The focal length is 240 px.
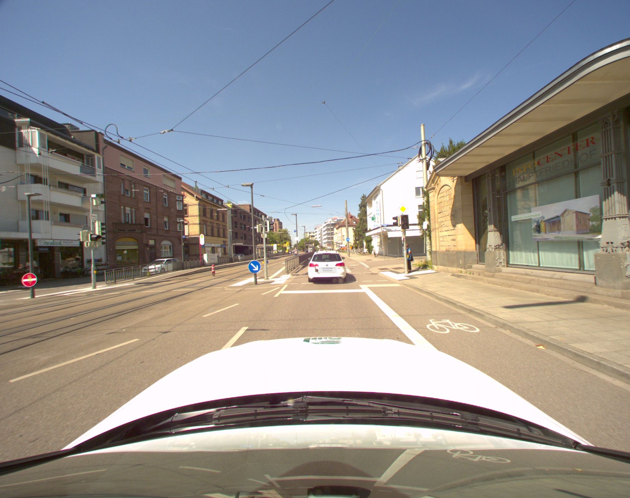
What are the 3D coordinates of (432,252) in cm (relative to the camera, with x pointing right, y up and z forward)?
(609, -27, 1270)

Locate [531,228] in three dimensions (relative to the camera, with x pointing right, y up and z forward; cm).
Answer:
(654, 58, 725)

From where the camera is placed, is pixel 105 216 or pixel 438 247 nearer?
pixel 438 247

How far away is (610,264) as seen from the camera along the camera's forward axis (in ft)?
17.6

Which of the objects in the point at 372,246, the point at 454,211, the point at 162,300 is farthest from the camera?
the point at 372,246

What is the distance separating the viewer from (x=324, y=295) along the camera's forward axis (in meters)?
7.89

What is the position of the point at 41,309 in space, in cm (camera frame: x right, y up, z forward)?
(-965, -213, 820)

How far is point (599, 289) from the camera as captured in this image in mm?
5043

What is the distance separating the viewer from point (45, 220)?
68.0ft

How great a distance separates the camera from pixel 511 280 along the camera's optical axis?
7.14 metres

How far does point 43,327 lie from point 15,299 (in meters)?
9.68

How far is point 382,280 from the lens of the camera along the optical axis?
11.0 m

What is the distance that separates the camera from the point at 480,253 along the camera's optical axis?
8.83 m

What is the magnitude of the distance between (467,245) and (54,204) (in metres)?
29.8

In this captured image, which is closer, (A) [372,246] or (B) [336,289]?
(B) [336,289]

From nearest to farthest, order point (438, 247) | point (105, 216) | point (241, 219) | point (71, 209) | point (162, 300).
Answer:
1. point (162, 300)
2. point (438, 247)
3. point (71, 209)
4. point (105, 216)
5. point (241, 219)

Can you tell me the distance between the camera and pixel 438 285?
8.16 metres

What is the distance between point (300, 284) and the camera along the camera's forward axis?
10387 mm

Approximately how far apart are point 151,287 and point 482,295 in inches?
586

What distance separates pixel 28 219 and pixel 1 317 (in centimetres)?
1718

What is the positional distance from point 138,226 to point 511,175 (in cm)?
3439

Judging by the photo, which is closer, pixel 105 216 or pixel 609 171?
pixel 609 171

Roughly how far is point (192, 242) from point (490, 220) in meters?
47.3
